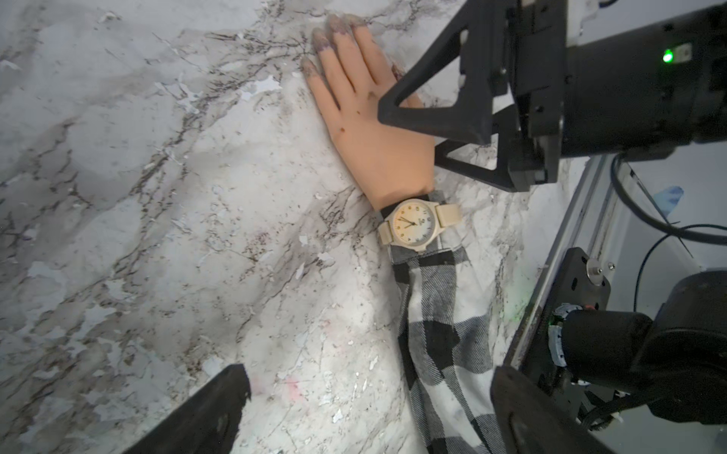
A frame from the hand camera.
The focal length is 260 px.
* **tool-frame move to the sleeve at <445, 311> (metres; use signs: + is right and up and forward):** [0.058, -0.045, 0.079]
